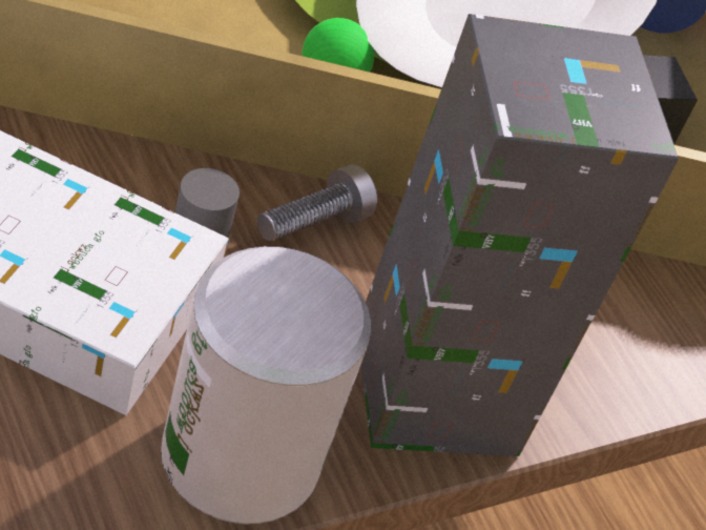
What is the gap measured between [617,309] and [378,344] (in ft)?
0.553

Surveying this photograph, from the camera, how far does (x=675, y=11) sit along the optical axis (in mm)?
965

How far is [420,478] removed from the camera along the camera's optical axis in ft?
2.240

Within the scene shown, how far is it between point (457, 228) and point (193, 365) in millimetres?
121

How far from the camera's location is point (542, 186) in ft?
1.852

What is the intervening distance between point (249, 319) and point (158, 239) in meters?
0.134

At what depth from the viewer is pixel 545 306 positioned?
0.620 m

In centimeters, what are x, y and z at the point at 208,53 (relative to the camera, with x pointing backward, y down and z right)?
(-75.1, -11.1, -7.5)

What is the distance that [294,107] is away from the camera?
2.535 ft

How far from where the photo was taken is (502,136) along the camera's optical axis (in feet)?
1.782

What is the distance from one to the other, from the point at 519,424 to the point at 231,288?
17.4 centimetres

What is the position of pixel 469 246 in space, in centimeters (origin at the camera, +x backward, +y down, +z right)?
(-58.7, -0.8, 4.8)

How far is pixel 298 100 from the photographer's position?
2.522ft

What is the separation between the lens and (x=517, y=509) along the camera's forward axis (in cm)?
174.6

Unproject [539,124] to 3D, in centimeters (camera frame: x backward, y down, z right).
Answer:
(-55.3, -5.4, 7.2)

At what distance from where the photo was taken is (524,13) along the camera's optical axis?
2.756ft
